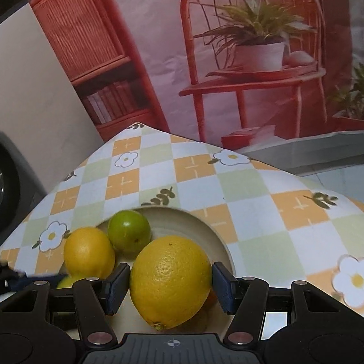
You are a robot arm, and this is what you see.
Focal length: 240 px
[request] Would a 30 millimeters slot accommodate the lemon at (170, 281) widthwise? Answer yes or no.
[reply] No.
